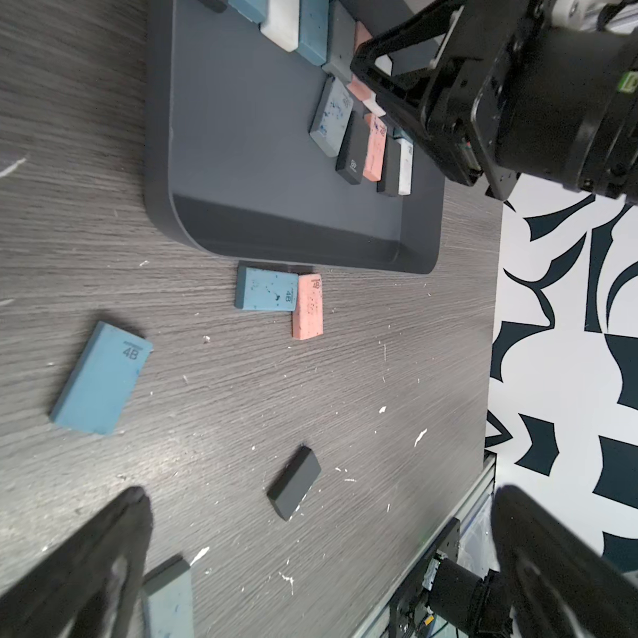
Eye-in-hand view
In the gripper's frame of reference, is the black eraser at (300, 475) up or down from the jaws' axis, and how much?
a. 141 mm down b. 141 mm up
a
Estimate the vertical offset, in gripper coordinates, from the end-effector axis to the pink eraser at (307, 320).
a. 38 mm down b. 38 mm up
a
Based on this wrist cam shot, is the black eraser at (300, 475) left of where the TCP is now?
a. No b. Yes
b
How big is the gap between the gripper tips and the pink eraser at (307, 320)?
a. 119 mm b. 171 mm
b
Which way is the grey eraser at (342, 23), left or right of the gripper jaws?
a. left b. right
b
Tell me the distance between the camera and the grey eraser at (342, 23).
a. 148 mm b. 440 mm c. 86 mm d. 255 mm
d
